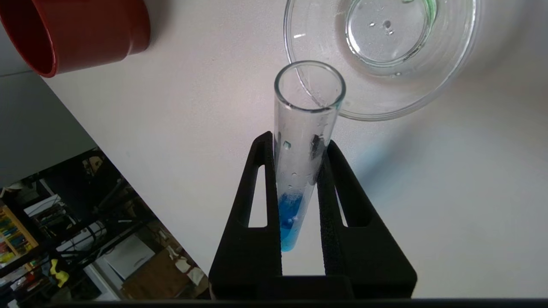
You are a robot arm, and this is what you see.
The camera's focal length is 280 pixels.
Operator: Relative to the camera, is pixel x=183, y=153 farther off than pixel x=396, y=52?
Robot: yep
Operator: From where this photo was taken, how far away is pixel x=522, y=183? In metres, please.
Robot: 0.156
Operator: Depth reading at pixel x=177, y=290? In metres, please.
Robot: 2.245
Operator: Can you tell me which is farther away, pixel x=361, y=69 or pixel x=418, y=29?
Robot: pixel x=361, y=69
